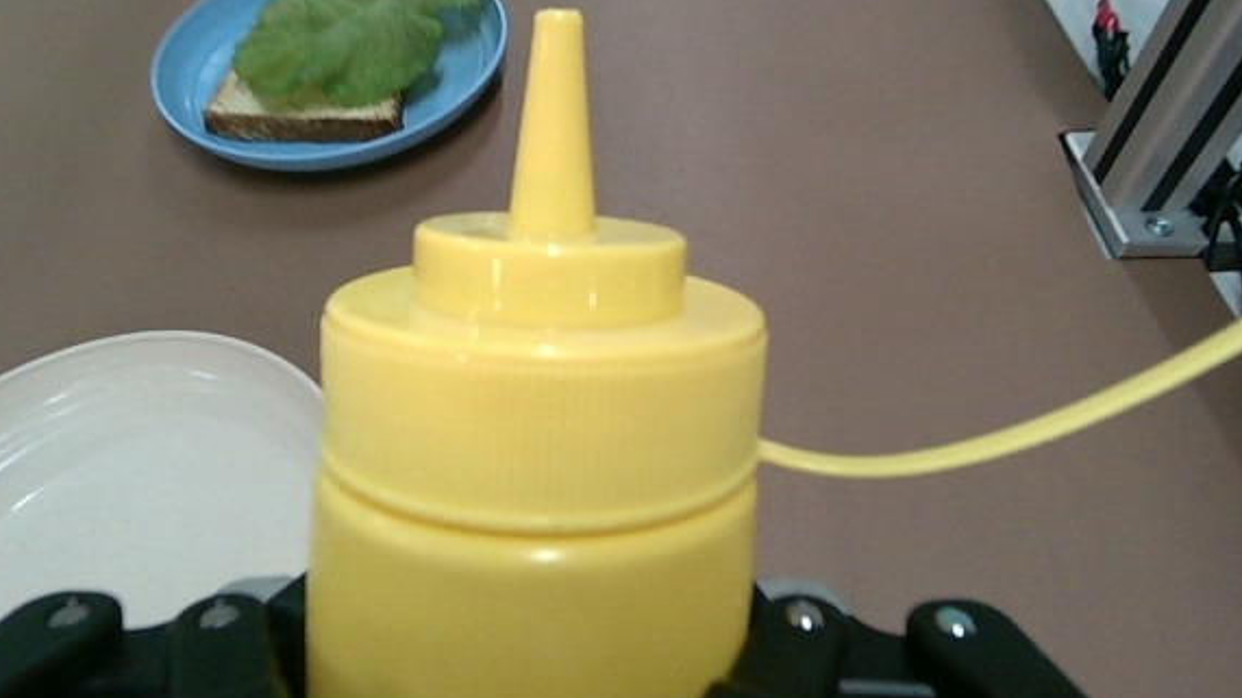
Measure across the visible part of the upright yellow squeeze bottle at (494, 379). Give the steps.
Physical size ~ 5.7 cm
Edge pixels: (322, 370), (762, 395)
Size in pixels = sqrt((762 - 322)**2 + (395 - 370)**2) = 441 px
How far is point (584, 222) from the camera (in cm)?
10.8
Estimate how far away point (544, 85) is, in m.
0.106
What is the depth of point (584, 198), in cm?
10.7
